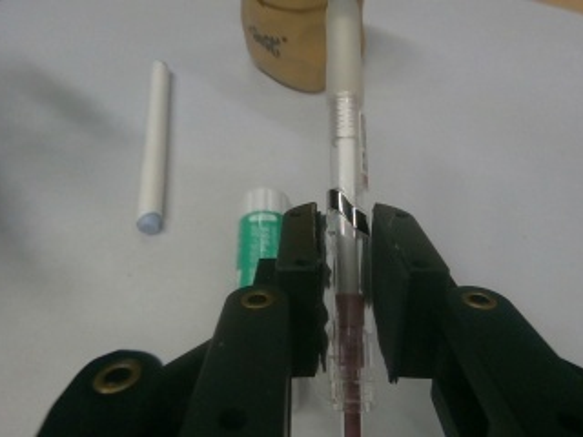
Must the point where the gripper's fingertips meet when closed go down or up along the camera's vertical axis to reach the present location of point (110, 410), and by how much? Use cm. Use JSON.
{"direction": "down", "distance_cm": 1.9}

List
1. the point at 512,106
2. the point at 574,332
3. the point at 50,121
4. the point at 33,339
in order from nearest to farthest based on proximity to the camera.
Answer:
the point at 574,332 → the point at 33,339 → the point at 512,106 → the point at 50,121

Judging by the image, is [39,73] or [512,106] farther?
[39,73]

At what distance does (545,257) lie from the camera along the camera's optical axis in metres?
0.180

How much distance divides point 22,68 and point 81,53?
0.046 m

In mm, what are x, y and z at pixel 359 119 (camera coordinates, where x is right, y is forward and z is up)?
(17, 96, 24)

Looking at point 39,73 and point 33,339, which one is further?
point 39,73

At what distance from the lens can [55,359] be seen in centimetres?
17.7

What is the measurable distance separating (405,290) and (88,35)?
0.373 m

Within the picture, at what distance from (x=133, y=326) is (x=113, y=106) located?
169 mm

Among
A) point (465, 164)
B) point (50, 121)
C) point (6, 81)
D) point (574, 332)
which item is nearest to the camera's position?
point (574, 332)

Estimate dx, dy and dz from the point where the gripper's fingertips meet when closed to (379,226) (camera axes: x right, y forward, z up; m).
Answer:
(0.007, -0.025, 0.005)

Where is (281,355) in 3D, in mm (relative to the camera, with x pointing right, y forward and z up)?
(-1, 57, -20)

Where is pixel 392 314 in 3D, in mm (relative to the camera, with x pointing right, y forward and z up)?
(20, 77, -19)

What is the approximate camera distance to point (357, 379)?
0.258ft

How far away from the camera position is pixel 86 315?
188 mm

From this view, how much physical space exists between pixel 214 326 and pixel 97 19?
320mm

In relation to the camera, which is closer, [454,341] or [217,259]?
[454,341]

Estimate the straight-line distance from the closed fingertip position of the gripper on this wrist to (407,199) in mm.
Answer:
109

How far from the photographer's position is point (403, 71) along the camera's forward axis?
0.888ft

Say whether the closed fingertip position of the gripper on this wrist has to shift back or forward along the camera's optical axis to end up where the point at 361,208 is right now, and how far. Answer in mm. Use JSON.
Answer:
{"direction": "back", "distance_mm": 23}

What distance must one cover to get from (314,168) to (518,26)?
0.205 m

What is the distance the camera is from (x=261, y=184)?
0.735 ft

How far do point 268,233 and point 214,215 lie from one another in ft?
0.170

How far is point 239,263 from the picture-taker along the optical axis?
0.171m

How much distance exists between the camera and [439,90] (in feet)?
0.839

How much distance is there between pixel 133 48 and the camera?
323mm
